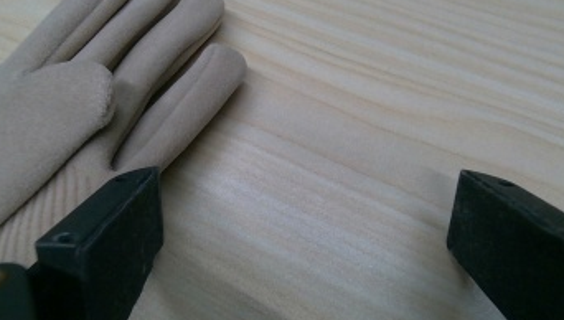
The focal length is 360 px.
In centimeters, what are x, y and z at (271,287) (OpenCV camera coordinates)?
(-0.3, 3.5, 9.9)

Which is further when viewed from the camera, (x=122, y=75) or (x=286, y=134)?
(x=286, y=134)

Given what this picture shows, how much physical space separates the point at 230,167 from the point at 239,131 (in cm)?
1.4

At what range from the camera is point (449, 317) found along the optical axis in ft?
0.317

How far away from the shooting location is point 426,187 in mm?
114

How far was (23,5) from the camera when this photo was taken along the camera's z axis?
14.8 centimetres

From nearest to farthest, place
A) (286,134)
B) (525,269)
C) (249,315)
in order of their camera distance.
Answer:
(525,269) → (249,315) → (286,134)

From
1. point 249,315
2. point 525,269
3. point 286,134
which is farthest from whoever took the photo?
point 286,134

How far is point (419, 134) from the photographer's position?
0.123 metres

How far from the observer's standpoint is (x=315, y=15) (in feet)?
0.490

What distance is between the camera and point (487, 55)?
140 mm

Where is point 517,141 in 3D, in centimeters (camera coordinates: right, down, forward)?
(7.9, -0.6, 12.3)

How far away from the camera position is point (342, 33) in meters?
0.145

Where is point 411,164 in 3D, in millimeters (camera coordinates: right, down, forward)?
(42, 1, 118)

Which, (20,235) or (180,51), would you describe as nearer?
(20,235)

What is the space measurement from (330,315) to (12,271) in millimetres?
73

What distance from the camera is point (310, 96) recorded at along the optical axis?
130 millimetres

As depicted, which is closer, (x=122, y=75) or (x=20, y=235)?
(x=20, y=235)

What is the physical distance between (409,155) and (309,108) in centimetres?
3.7

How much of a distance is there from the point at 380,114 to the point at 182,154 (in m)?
0.069

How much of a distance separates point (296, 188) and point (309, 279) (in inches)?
1.08

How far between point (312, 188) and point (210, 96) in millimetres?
45

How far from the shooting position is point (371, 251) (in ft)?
0.341
